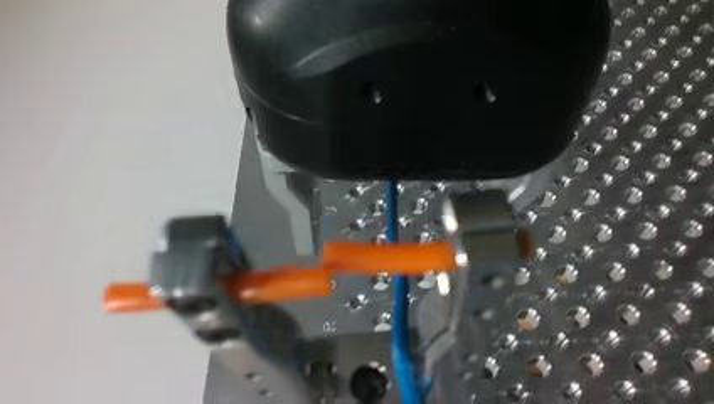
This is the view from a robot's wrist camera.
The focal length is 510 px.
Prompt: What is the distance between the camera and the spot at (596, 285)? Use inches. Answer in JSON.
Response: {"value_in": 8.6}

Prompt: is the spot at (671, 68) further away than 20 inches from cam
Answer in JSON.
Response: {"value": false}

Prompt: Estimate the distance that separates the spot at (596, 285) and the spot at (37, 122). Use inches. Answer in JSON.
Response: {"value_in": 13.1}

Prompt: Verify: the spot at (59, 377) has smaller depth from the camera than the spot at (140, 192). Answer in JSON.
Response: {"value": true}

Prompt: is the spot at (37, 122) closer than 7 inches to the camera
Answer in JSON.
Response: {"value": false}

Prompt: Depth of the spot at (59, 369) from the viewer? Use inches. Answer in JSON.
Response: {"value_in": 8.9}

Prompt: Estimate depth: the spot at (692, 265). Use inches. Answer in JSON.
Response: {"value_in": 8.7}

